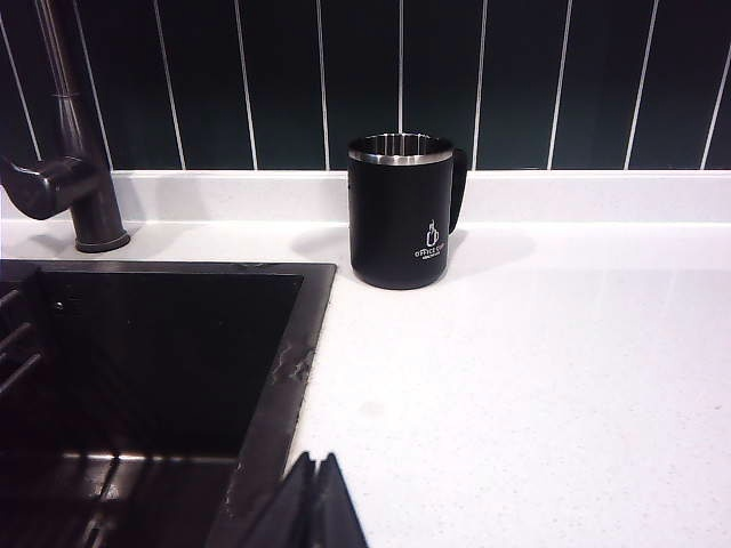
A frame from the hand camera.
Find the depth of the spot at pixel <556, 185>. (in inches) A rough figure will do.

21 in

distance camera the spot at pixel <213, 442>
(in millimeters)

516 mm

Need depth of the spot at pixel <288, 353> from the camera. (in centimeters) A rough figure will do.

34 cm

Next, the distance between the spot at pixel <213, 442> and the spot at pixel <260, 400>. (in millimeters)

259 mm

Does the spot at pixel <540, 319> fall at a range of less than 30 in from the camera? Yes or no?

yes

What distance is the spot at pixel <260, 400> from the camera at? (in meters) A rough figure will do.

0.30 m

